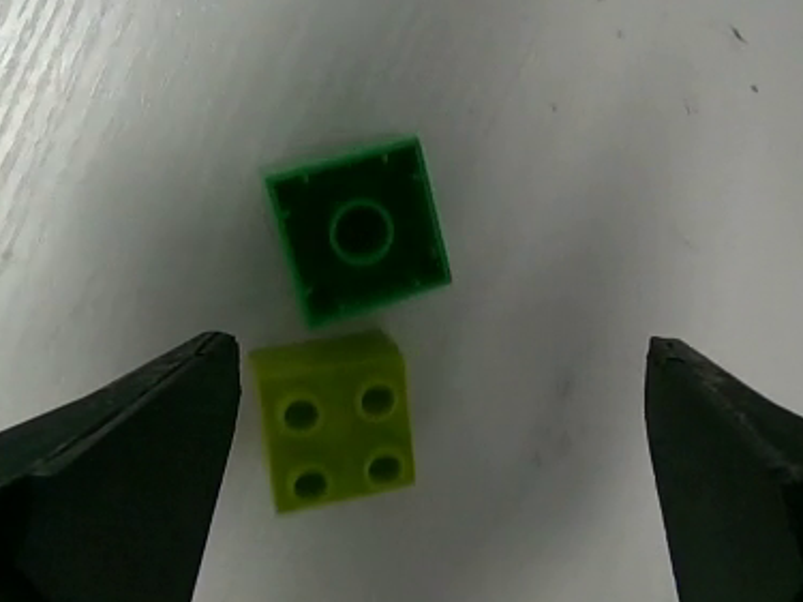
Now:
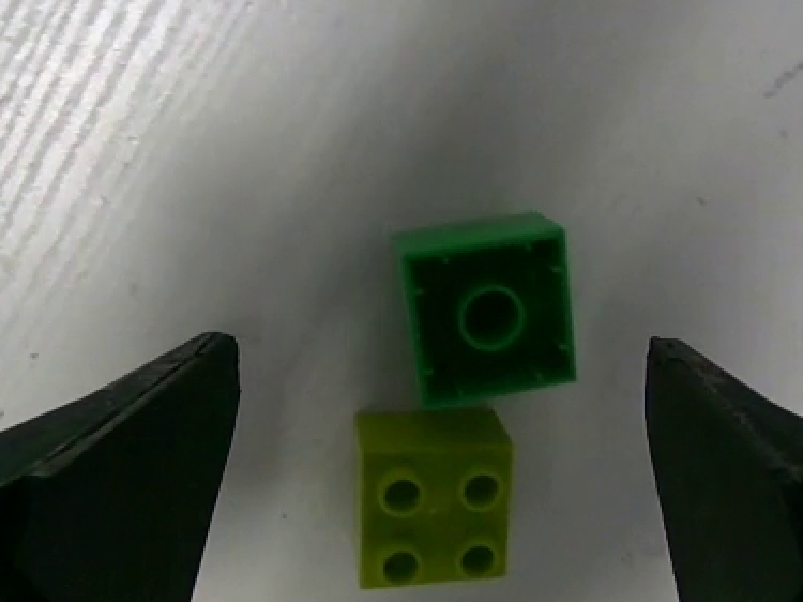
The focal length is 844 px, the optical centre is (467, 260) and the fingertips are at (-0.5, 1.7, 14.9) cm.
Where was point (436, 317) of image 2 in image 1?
[307, 237]
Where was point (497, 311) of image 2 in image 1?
[367, 226]
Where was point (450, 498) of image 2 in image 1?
[349, 412]
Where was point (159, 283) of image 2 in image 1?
[31, 248]
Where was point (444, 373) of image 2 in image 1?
[324, 292]
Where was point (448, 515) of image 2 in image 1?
[349, 429]
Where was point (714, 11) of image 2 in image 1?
out of view
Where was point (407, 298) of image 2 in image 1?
[276, 222]
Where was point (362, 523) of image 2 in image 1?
[269, 448]
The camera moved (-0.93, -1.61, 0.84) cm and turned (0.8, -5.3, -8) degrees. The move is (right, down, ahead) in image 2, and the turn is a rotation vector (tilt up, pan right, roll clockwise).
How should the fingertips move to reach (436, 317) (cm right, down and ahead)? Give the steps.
In image 1: (307, 237)
Lens distortion: small
With the camera's turn undone = (307, 237) rotated by (-0.8, 5.3, 8) degrees = (390, 233)
Parallax in y = 233 - 317 = -84 px
Pixels from centre = 233 - 260 = -27 px
Depth = (focal length * move down - pixels from centre * move ahead) / parallax = (844 * (-1.61) - (-27) * 0.84) / (-84) = (-1358.84 - (-22.68)) / (-84) = -1336.16 / (-84) = 15.9 cm
Right of the camera = (x - centre x) * depth / focal length = (436 - 467) * 15.9 / 844 = -0.6 cm
Down from the camera = (y - centre y) * depth / focal length = (317 - 260) * 15.9 / 844 = 1.1 cm
Offset = (right, down, depth) - fingertips = (-0.6, 1.1, 15.9) - (-0.5, 1.7, 14.9) = (-0.1, -0.6, 1.0) cm
Would closing now pinch that exact spot? maybe
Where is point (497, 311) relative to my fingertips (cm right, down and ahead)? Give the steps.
In image 1: (367, 226)
Lens distortion: small
With the camera's turn undone = (367, 226) rotated by (-0.8, 5.3, 8) degrees = (450, 230)
Parallax in y = 230 - 311 = -81 px
Pixels from centre = 230 - 260 = -30 px
Depth = (focal length * move down - pixels from centre * move ahead) / parallax = (844 * (-1.61) - (-30) * 0.84) / (-81) = (-1358.84 - (-25.2)) / (-81) = -1333.64 / (-81) = 16.5 cm
Right of the camera = (x - centre x) * depth / focal length = (497 - 467) * 16.5 / 844 = 0.6 cm
Down from the camera = (y - centre y) * depth / focal length = (311 - 260) * 16.5 / 844 = 1.0 cm
Offset = (right, down, depth) - fingertips = (0.6, 1.0, 16.5) - (-0.5, 1.7, 14.9) = (1.1, -0.7, 1.6) cm
Would closing now pinch that exact spot? maybe
